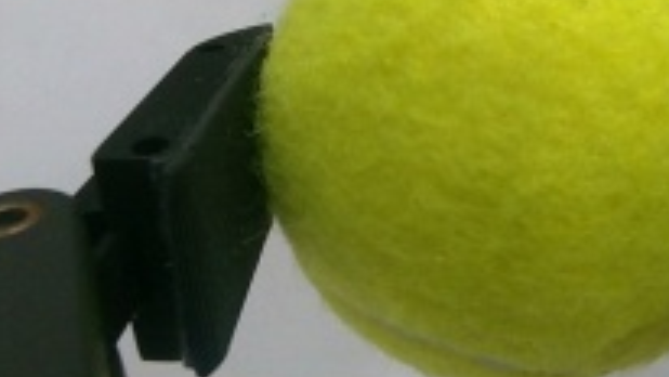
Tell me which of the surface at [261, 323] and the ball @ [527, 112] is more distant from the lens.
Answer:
The surface at [261, 323] is more distant.
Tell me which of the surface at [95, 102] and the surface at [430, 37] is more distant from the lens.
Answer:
The surface at [95, 102] is more distant.
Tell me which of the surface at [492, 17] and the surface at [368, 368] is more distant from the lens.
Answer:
The surface at [368, 368] is more distant.
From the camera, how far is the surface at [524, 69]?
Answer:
The camera is 0.070 m from the surface at [524, 69].
